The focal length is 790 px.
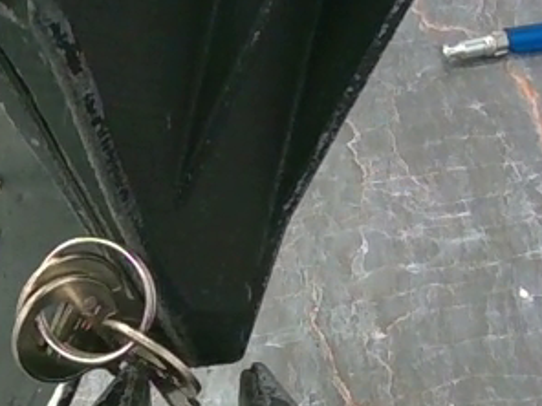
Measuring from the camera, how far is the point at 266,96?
129 mm

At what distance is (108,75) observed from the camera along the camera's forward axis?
10.8 cm

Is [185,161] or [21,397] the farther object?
[21,397]

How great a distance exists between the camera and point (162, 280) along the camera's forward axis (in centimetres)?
12.4

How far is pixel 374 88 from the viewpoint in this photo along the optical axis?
40.1cm

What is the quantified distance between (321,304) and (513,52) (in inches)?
6.90

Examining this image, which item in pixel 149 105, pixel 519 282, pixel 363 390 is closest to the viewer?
pixel 149 105

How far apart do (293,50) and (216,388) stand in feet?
0.629

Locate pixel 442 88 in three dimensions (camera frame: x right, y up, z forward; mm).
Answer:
(81, 54, 397)

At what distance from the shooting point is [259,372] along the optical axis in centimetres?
14.2

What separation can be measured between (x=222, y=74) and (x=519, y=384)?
212 mm

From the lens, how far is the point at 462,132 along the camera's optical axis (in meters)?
0.375

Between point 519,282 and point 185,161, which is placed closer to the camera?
point 185,161

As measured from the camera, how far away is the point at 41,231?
0.354 m

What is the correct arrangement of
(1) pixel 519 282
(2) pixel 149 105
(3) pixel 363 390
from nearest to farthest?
(2) pixel 149 105
(3) pixel 363 390
(1) pixel 519 282

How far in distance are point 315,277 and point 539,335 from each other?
0.287 feet

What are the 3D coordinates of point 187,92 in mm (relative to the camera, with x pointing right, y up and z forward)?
(-12, 16, 118)

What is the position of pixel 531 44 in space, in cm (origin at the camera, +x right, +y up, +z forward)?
(12.5, 7.5, 40.5)

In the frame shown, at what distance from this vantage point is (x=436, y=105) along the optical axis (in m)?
0.389

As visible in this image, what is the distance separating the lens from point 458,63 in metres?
0.408

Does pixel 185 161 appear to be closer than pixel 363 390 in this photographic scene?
Yes

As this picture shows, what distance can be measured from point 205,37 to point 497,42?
1.032ft

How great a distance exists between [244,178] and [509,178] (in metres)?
0.248
